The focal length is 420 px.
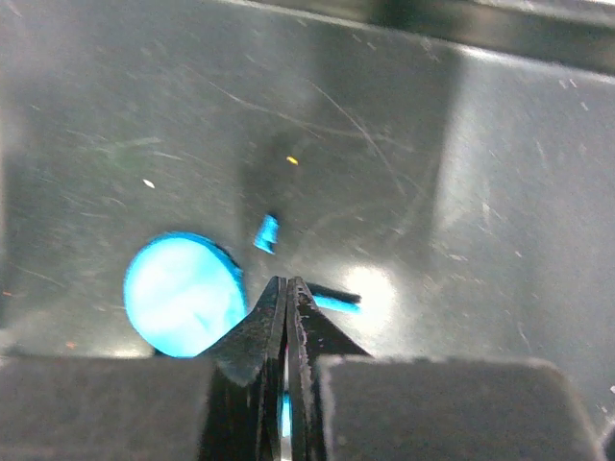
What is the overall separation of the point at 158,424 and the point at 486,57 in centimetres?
16.0

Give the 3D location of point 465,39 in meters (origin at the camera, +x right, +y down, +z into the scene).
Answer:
(0.055, -0.067, 0.149)

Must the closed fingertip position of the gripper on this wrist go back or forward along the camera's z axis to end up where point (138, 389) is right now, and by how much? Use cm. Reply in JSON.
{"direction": "back", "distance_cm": 11.7}

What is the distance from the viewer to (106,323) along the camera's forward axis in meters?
0.210

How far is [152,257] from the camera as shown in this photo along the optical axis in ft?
0.614

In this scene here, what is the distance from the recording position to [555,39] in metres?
0.144

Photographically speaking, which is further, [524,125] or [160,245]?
[160,245]

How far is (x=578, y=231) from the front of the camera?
16.4cm

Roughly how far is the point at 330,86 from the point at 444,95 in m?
0.042

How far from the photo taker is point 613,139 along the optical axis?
15.3cm

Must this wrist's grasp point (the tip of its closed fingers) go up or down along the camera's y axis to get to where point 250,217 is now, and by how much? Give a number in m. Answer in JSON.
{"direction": "up", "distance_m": 0.026}

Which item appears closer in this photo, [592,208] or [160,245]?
[592,208]

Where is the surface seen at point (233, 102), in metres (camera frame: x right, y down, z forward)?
(-0.030, -0.052, 0.167)

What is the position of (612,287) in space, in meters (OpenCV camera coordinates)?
(0.121, 0.023, 0.169)

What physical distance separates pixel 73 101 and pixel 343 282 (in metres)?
0.142

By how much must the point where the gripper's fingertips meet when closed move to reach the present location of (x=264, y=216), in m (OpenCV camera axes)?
(-0.011, -0.026, 0.031)

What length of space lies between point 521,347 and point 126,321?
18.7 centimetres

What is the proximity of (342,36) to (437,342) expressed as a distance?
0.134 meters

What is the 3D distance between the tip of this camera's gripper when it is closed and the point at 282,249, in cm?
3.7

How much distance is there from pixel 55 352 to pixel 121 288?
0.064 meters

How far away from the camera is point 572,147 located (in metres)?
0.155

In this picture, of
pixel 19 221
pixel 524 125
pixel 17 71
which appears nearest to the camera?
pixel 524 125

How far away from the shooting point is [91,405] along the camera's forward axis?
3.1 cm

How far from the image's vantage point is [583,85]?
14.9 centimetres

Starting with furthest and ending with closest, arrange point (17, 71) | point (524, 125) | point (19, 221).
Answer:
point (19, 221), point (17, 71), point (524, 125)

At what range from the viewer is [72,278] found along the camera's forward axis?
204 mm

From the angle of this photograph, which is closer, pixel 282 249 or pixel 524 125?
pixel 524 125
